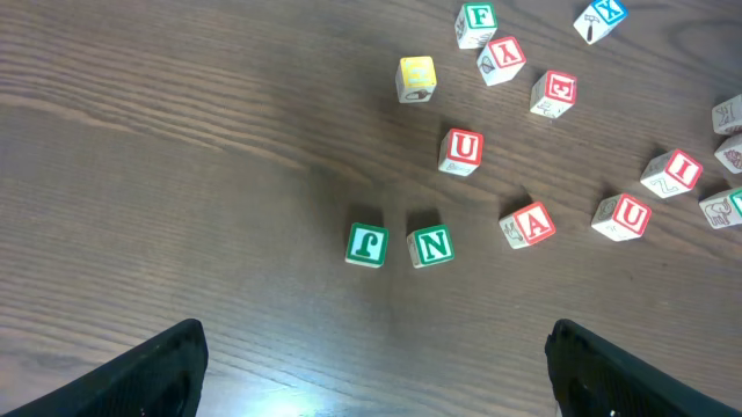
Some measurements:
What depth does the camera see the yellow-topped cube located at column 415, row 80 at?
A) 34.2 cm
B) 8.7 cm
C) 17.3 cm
A)
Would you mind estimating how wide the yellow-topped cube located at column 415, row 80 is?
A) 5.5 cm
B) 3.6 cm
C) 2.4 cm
B)
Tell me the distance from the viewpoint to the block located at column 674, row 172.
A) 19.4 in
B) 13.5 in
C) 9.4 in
B)
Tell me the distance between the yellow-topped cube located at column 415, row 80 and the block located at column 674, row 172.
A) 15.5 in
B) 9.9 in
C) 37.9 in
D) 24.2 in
B)
